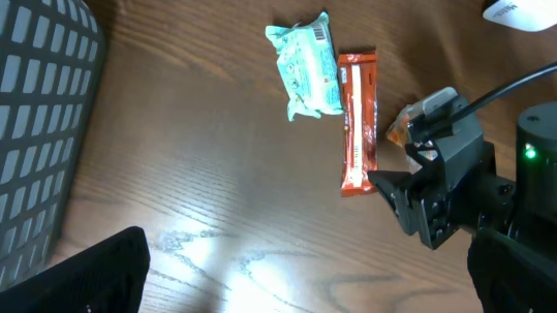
L/R offset to the teal packet seen at (301,42) (cm) = left: 0.7
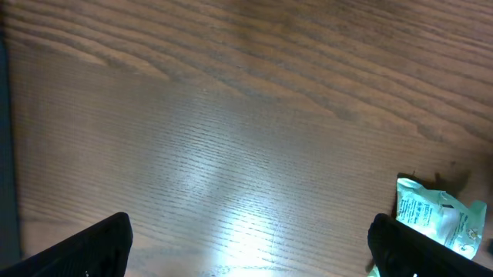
L/R offset to the teal snack packet (cm) = right: 17.1
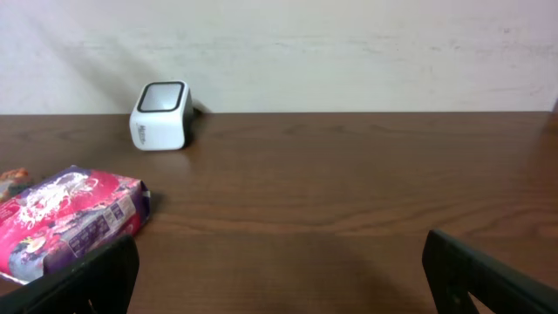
L/R offset to the white barcode scanner (cm) = left: 18.8
